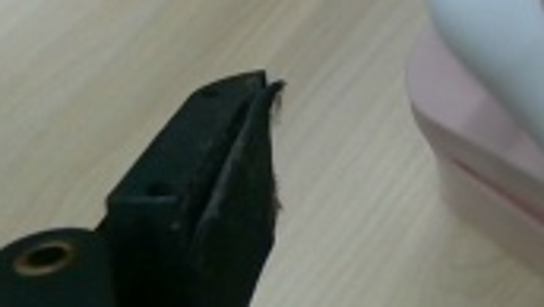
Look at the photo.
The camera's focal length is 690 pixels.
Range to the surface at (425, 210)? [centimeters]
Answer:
34.3 centimeters.
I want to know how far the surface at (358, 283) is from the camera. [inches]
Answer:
13.5 inches.
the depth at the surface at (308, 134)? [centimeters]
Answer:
36.6 centimeters.
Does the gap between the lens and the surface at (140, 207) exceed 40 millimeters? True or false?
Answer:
True.
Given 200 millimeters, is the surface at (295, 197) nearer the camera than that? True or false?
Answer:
False.
